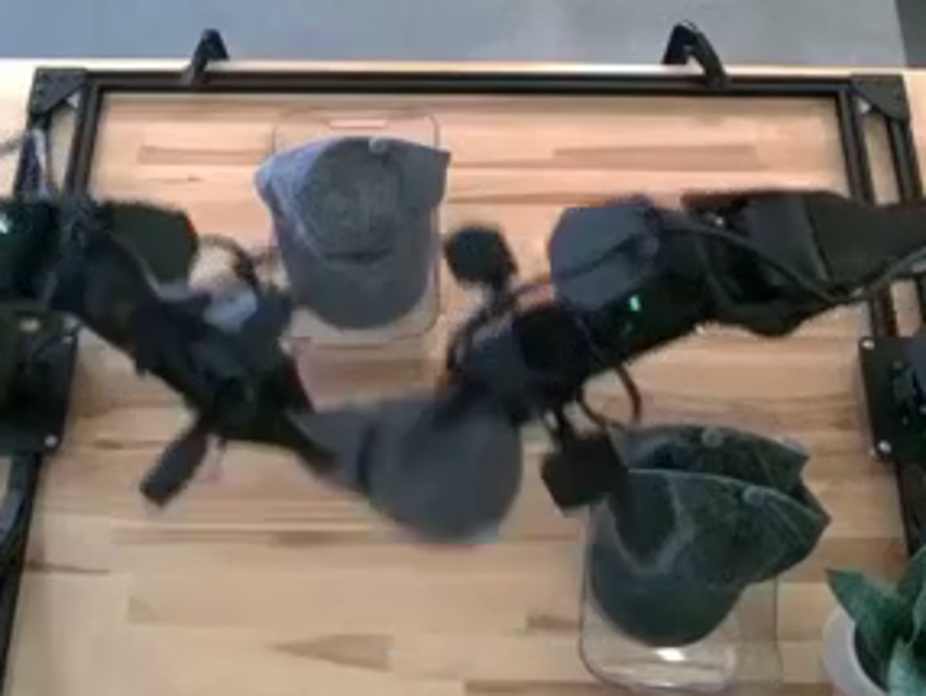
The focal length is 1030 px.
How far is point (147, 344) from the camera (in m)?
0.66
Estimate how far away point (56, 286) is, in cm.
61.9
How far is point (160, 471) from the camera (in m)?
0.61
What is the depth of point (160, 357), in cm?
65.7
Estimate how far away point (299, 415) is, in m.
0.69
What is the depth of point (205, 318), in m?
0.65
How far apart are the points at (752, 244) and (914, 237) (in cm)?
9.7
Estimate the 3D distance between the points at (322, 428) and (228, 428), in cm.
6.5
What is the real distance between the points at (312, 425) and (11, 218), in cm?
23.2
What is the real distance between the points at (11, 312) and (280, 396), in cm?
17.7
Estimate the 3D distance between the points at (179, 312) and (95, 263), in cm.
9.2
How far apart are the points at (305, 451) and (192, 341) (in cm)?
11.6
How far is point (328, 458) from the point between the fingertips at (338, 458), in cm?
0.9
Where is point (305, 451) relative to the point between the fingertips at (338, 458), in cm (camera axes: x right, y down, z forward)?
-2.1, -0.6, -0.8
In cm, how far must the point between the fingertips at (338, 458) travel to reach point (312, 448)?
2.3
